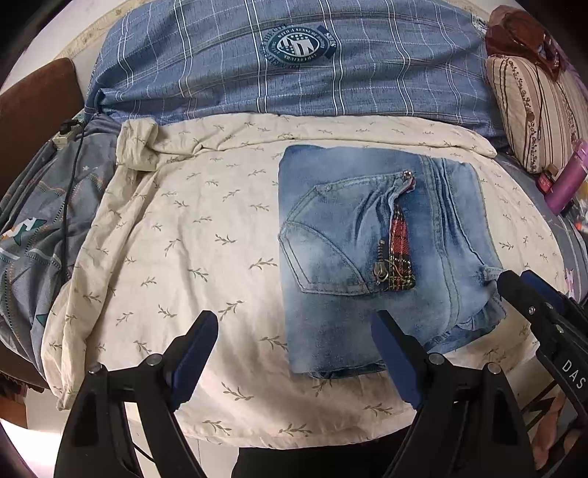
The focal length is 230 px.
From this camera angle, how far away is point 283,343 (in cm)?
17.3

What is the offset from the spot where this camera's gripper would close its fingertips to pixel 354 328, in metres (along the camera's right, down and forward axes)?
(0.040, 0.014, 0.006)

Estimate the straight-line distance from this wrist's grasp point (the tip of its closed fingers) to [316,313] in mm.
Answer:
29

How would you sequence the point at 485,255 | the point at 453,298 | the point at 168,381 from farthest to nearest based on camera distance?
the point at 485,255
the point at 453,298
the point at 168,381

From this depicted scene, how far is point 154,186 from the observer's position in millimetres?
303

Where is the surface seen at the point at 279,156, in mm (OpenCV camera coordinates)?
(-20, -146, 320)

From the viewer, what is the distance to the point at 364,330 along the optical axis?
134mm

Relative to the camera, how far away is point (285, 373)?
161 mm

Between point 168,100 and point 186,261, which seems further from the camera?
point 168,100

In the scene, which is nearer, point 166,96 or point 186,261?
point 186,261

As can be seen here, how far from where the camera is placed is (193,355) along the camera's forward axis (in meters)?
0.079

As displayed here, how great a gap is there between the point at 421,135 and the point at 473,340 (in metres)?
0.362

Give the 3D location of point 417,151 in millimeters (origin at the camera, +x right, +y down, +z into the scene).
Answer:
(212, -171, 314)

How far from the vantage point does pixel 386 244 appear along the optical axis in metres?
0.153

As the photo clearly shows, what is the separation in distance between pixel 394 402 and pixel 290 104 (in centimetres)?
48.7

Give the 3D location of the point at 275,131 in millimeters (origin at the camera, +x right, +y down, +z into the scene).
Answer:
(-31, -217, 363)

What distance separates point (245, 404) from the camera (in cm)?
14.6

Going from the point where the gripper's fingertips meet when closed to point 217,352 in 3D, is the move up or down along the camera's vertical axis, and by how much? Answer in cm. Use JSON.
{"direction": "down", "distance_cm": 4.9}

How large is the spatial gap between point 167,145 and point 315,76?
310 mm

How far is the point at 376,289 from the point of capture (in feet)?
0.476

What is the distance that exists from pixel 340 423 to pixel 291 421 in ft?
0.124

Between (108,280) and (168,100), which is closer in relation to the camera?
(108,280)

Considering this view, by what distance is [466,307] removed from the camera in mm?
120

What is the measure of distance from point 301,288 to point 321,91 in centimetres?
39.9

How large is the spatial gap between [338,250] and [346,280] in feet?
0.085

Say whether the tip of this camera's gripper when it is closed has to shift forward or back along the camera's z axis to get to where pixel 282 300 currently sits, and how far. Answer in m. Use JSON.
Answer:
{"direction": "forward", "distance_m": 0.062}

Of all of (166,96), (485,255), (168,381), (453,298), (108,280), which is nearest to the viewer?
(168,381)
